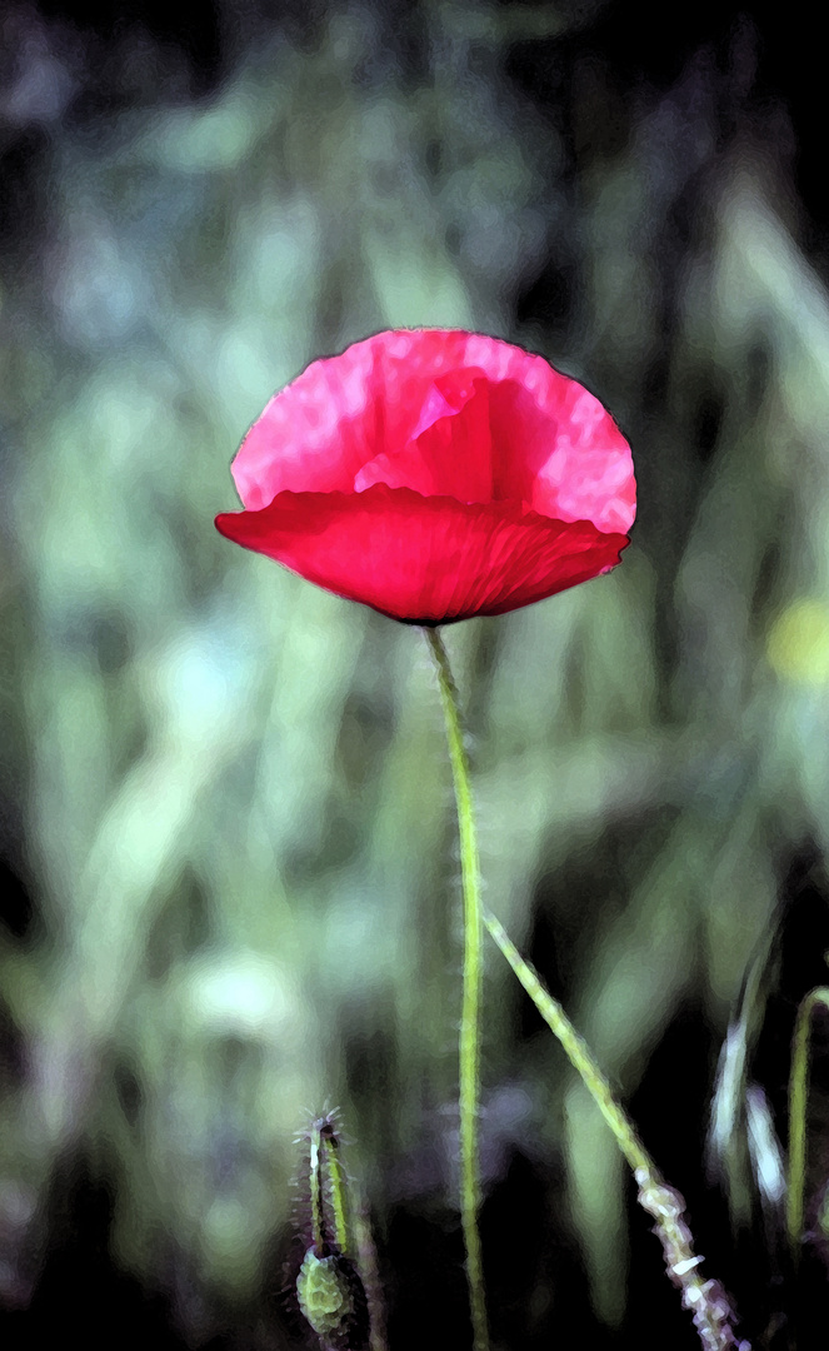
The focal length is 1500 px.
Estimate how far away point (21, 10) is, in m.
0.31
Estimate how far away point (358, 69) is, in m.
0.32
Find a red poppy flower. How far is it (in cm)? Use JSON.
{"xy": [435, 478], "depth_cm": 23.6}
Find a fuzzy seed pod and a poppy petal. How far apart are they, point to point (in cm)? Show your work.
Fuzzy seed pod: pixel (325, 1292), depth ≈ 24.8 cm
Poppy petal: pixel (423, 549), depth ≈ 22.7 cm
Difference across the image ≈ 12.2 cm
Depth difference = 24.8 − 22.7 = 2.1 cm
Distance = √(difference across the image² + depth difference²) = √(12.2² + 2.1²) = 12.4 cm
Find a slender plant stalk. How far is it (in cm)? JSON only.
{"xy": [575, 1053], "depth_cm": 29.4}
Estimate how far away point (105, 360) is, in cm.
31.6
